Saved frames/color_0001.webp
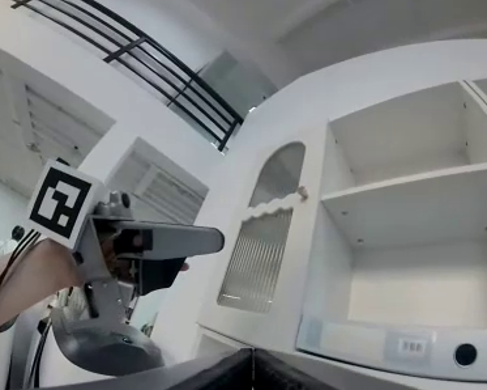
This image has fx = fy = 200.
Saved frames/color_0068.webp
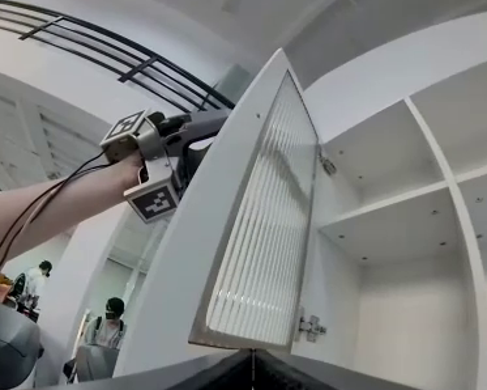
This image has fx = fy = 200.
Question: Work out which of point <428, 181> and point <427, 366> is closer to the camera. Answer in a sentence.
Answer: Of point <428, 181> and point <427, 366>, nearest the camera position is point <427, 366>.

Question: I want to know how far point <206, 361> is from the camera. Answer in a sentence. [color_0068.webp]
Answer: The camera is separated from point <206, 361> by 7.1 centimetres.

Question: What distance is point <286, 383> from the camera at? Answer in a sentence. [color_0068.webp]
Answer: The camera is separated from point <286, 383> by 5.6 centimetres.

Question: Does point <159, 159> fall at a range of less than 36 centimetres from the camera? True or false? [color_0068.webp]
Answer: True

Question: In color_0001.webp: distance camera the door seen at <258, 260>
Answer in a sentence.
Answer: In camera coordinates, the door seen at <258, 260> has a depth of 42.3 centimetres.

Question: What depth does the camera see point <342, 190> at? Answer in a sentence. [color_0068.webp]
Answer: Point <342, 190> lies at roughly 57.8 centimetres from the camera.

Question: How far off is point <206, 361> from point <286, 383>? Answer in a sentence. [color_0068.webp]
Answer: Point <286, 383> and point <206, 361> are 3.9 centimetres apart.

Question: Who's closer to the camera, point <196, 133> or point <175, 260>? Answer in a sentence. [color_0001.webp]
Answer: Of point <196, 133> and point <175, 260>, the camera is closer to point <175, 260>.

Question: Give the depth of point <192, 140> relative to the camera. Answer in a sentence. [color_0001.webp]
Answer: The picture puts point <192, 140> at a depth of 195.2 centimetres.

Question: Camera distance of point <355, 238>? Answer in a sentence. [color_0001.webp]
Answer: The range from the camera to point <355, 238> is 47.0 centimetres.

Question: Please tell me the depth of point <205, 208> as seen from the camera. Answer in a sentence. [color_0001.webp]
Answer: Seen from the camera, point <205, 208> lies at a depth of 167.0 centimetres.

